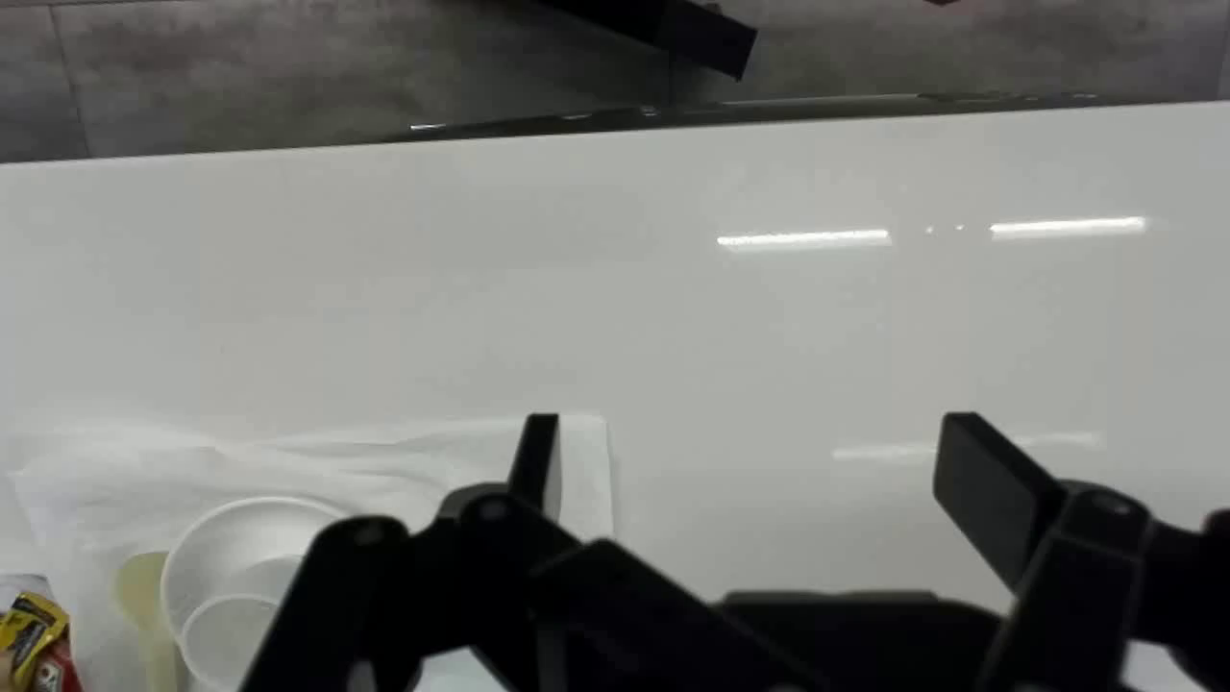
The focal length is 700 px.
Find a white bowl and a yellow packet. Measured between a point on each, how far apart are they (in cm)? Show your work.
White bowl: pixel (236, 554), depth ~ 35.6 cm
Yellow packet: pixel (36, 621), depth ~ 35.6 cm
Offset across the image ~ 10.6 cm
Depth offset = 35.6 - 35.6 = 0.0 cm
Total distance = sqrt(offset across the image**2 + depth offset**2) = sqrt(10.6**2 + 0.0**2) = 10.6 cm
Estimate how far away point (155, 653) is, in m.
0.374
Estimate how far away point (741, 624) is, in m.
0.082
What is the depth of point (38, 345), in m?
0.334
